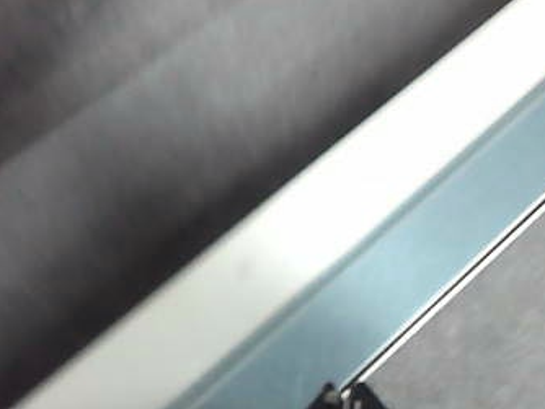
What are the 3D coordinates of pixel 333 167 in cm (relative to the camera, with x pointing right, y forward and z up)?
(1.3, 16.0, 0.8)

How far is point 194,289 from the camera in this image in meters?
0.149

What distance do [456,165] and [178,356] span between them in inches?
2.80

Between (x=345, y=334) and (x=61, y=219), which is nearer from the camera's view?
(x=345, y=334)

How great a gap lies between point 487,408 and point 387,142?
7.7 centimetres

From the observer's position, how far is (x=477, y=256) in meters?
0.153

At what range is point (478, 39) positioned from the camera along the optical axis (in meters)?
0.172

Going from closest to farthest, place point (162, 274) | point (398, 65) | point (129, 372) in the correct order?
point (129, 372) < point (162, 274) < point (398, 65)

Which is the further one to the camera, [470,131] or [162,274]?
[162,274]

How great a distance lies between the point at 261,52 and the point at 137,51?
0.109 ft

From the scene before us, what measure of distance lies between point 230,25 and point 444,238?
0.094 m

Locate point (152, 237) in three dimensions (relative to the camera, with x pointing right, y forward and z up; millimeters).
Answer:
(-30, 193, -8)

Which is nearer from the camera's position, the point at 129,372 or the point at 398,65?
the point at 129,372

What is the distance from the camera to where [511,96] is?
0.166 metres

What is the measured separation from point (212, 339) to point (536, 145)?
83mm

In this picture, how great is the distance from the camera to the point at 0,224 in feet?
0.630

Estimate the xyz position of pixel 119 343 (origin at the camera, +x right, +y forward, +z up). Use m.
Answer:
(-0.029, 0.145, -0.027)

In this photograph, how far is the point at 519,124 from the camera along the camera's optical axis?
0.537 feet

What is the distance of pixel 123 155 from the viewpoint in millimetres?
199

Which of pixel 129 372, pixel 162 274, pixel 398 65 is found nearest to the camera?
pixel 129 372

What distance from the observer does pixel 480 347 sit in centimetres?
19.0

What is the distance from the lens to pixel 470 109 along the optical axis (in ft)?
0.542

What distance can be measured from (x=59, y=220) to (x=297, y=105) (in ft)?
0.227
